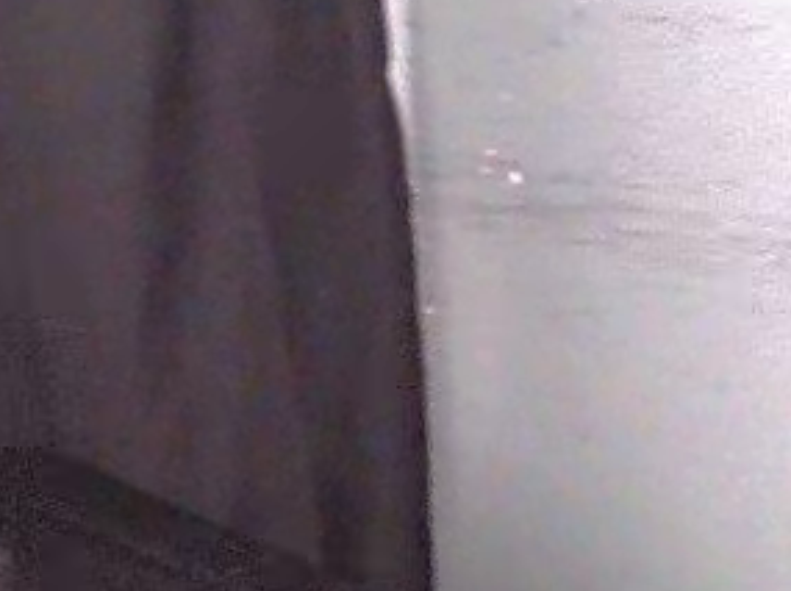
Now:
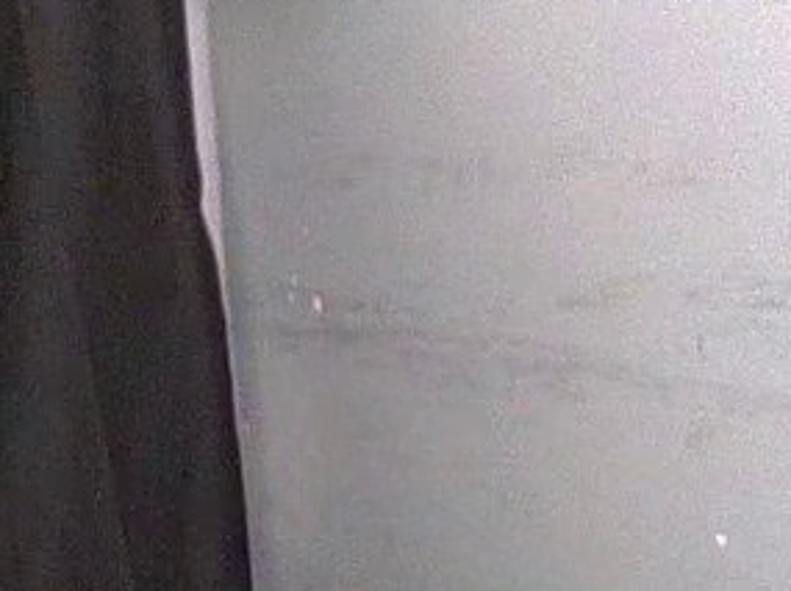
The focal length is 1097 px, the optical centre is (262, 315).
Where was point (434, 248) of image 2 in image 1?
[653, 112]
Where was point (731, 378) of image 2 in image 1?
out of view
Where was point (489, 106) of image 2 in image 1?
out of view
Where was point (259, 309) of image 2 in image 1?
[448, 182]
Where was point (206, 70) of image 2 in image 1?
out of view
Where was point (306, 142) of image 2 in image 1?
out of view
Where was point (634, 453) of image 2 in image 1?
out of view
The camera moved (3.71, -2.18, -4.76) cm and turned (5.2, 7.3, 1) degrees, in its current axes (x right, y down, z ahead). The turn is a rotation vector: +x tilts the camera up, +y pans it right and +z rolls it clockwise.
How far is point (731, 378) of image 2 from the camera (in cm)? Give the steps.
Same point in image 1: out of view, so can't triangulate
Depth ≈ 70.0 cm
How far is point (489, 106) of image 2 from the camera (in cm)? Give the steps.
Same point in image 1: out of view, so can't triangulate
Depth ≈ 77.5 cm
